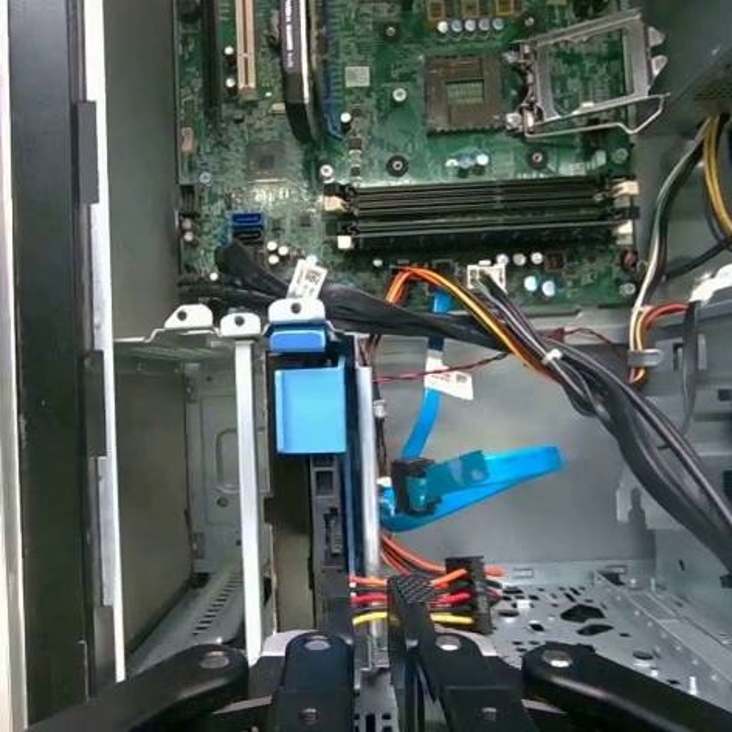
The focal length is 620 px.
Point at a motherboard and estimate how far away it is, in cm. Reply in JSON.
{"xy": [354, 141], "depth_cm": 33.1}
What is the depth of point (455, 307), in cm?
29.2
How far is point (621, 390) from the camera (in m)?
0.254
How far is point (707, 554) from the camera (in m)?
0.278
